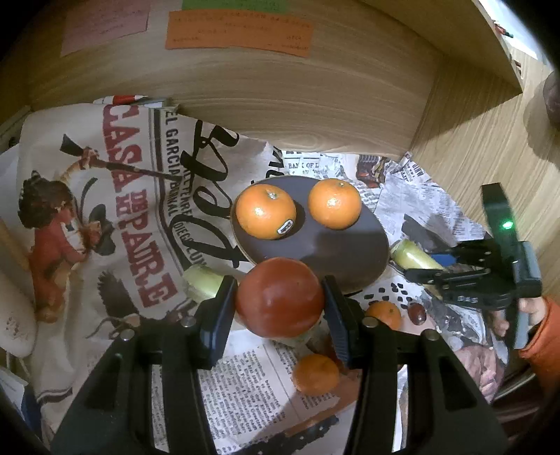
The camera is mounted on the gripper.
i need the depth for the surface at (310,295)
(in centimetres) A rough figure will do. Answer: 10 cm.
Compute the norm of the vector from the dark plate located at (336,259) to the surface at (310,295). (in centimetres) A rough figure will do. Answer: 14 cm.
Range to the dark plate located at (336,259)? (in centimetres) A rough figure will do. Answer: 23 cm.
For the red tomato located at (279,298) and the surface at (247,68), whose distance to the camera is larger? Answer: The surface at (247,68).
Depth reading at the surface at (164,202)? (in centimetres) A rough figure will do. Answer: 22 cm.
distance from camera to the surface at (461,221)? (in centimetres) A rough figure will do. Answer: 32 cm.
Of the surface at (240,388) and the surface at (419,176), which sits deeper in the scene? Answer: The surface at (419,176).
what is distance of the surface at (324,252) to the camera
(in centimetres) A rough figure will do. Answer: 24 cm.
